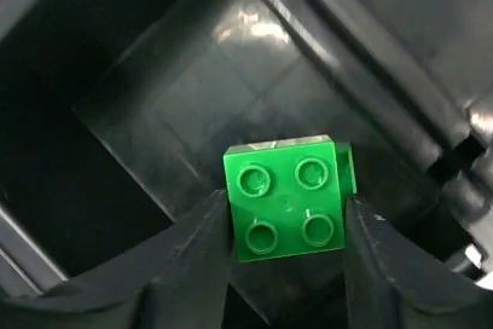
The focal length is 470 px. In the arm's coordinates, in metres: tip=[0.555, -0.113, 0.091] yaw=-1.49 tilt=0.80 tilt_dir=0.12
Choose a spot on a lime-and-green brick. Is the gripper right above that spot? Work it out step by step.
Lime-and-green brick: at (290, 186)
Going straight down, the gripper lands at: (285, 202)
Offset right in the picture ≈ 0.003 m
Offset up in the picture ≈ 0.007 m
Picture right, in the arm's axes = (cos(yaw), sin(yaw)) = (cos(-1.49), sin(-1.49)) = (0.081, -0.997)
Picture up, in the arm's axes = (-sin(yaw), cos(yaw)) = (0.997, 0.081)
Move = offset right * picture right + offset up * picture up = 0.003 * (0.081, -0.997) + 0.007 * (0.997, 0.081) = (0.007, -0.002) m
Target = tip + move = (0.555, -0.113) + (0.007, -0.002) = (0.562, -0.115) m
Distance to move = sqrt(0.007^2 + (-0.002)^2) = 0.007 m
Lined up (within 0.02 m)? 0.007 < 0.02, so yes
